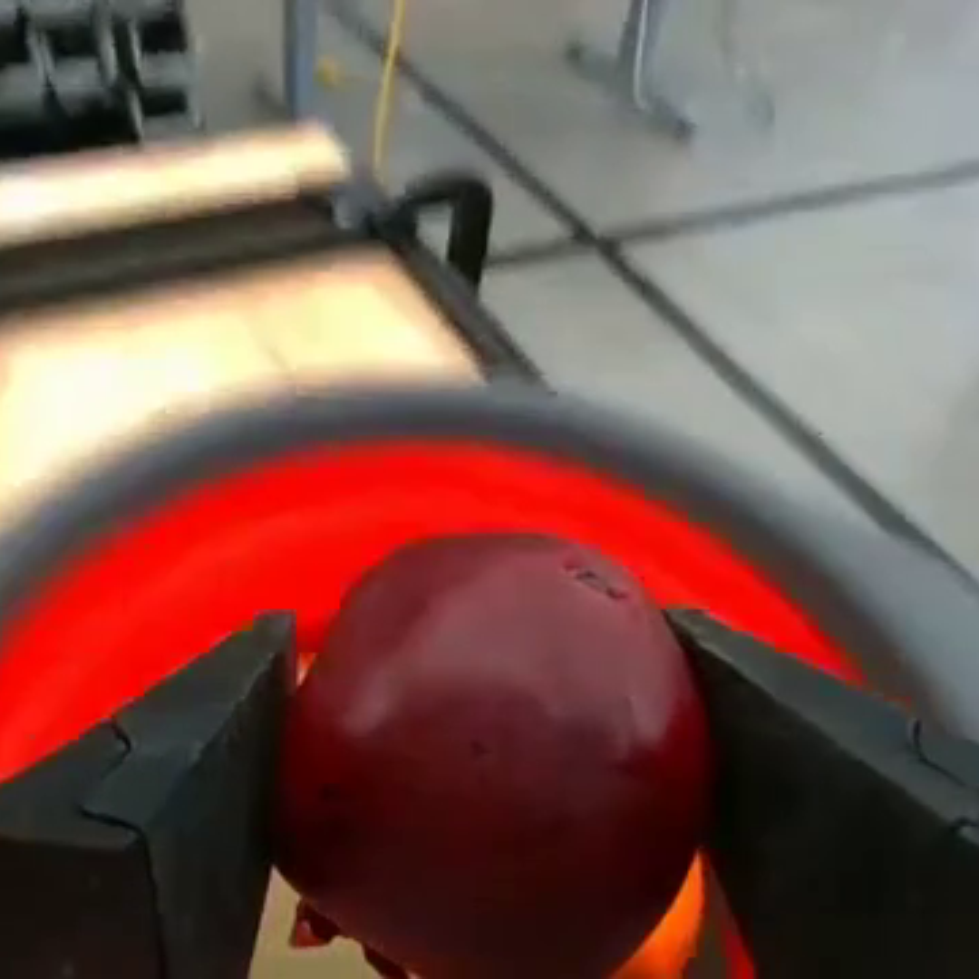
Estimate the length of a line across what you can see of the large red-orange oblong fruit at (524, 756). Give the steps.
Physical size ≈ 4.2 cm
Edge pixels: (284, 756), (708, 756)
Size in pixels = 708 - 284 = 424 px
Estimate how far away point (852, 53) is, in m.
3.327
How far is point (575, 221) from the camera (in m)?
2.323
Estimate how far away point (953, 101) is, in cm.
305.1
